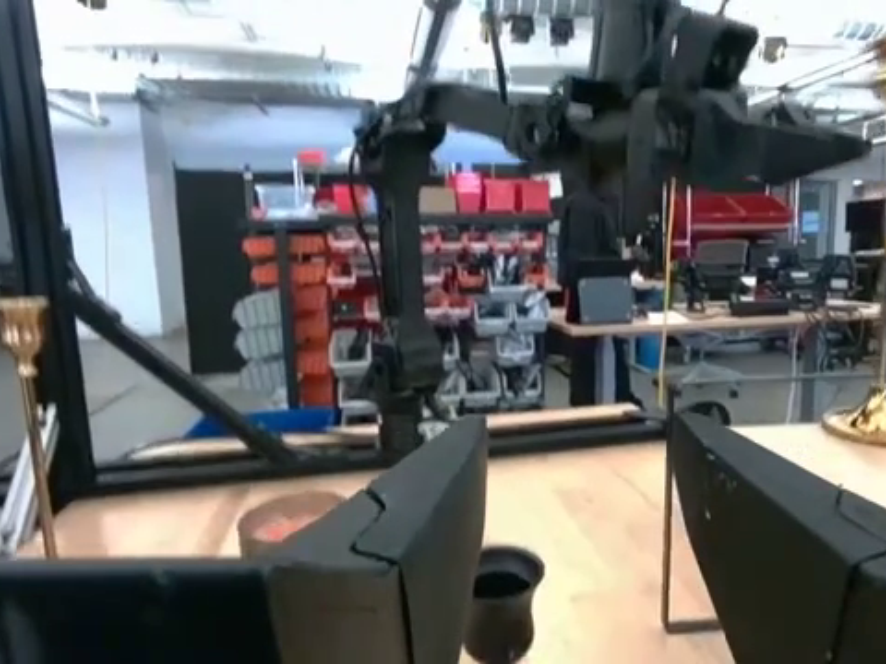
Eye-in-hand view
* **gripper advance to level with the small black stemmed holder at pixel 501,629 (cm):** 4.5
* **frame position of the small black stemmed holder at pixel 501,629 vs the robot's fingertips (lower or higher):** lower
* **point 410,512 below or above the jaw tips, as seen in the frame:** below
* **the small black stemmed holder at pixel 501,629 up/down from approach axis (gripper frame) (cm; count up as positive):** -9.5
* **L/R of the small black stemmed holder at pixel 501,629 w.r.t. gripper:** left
